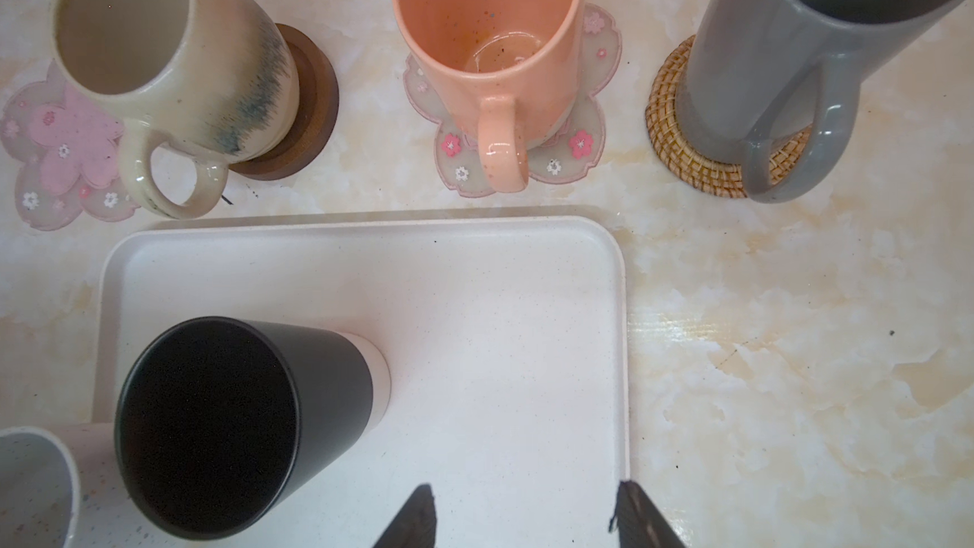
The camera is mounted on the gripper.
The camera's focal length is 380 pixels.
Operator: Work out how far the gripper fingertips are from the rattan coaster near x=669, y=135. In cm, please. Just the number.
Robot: 23
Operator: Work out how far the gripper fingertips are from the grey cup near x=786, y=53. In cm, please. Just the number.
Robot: 18
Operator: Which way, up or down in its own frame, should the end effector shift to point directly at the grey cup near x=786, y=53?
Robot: up
